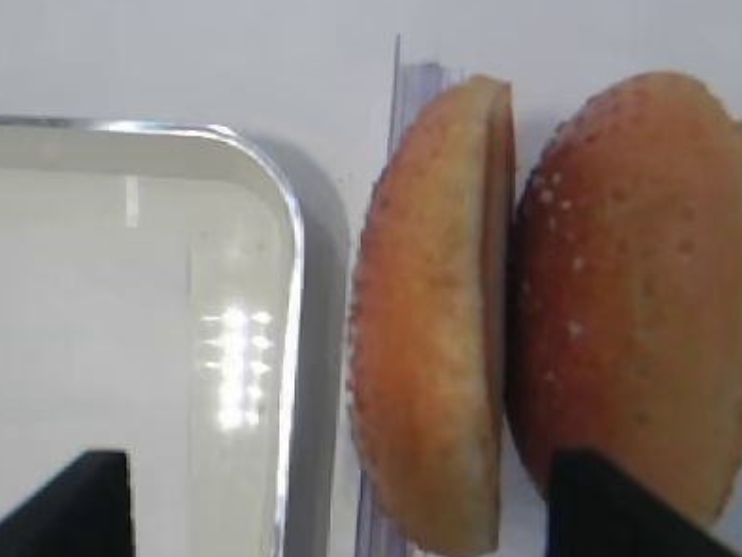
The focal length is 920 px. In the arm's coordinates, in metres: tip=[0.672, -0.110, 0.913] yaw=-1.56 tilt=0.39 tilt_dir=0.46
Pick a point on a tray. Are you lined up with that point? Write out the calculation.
Tray: at (27, 291)
Where the gripper would land: (374, 460)
Error right in the picture ≈ -0.109 m
Error up in the picture ≈ 0.028 m
Picture right, in the arm's axes = (cos(yaw), sin(yaw)) = (cos(-1.56), sin(-1.56)) = (0.011, -1.000)
Picture up, in the arm's axes = (-sin(yaw), cos(yaw)) = (1.000, 0.011)
Move = error right · picture right + error up · picture up = -0.109 · (0.011, -1.000) + 0.028 · (1.000, 0.011) = (0.027, 0.109) m
Goal = tip + move = (0.672, -0.110) + (0.027, 0.109) = (0.699, -0.001) m
Length of the move = √(0.027² + 0.109²) = 0.112 m
Lined up (within 0.02 m)? 0.112 ≥ 0.02, so no
